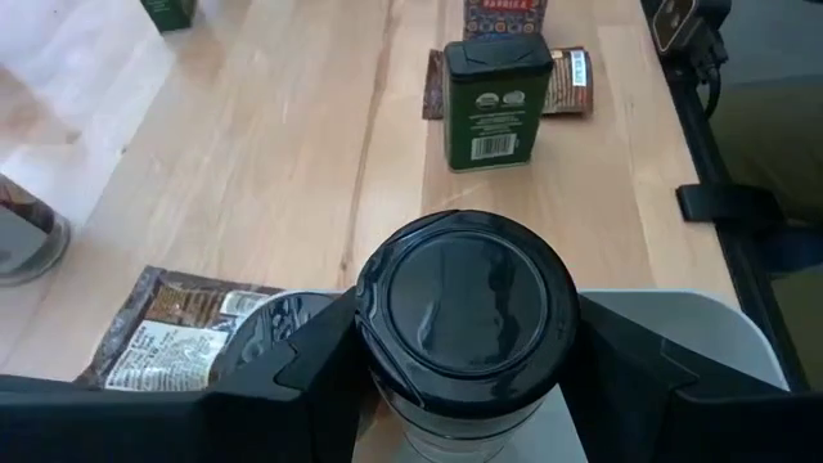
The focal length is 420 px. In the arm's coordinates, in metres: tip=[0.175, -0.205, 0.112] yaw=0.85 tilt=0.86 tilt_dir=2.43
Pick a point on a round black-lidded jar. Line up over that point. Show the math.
Round black-lidded jar: pixel (467, 293)
Where the gripper would land: (453, 308)
Error right in the image ~ 0.000 m
Error up in the image ~ -0.008 m, after correcting for the viewing angle (in raw pixels, the point is above the landing spot)
Image right, in the arm's axes = (cos(yaw), sin(yaw)) = (cos(0.85), sin(0.85)) = (0.660, 0.751)
Image up, in the arm's axes = (-sin(yaw), cos(yaw)) = (-0.751, 0.660)
Move = error right * image right + error up * image up = 0.000 * (0.660, 0.751) + (-0.008) * (-0.751, 0.660) = (0.006, -0.005) m
Goal = tip + move = (0.175, -0.205) + (0.006, -0.005) = (0.181, -0.210) m
Distance to move = sqrt(0.006**2 + (-0.005)**2) = 0.008 m
Lined up before moving (within 0.02 m)? 0.008 < 0.02, so yes
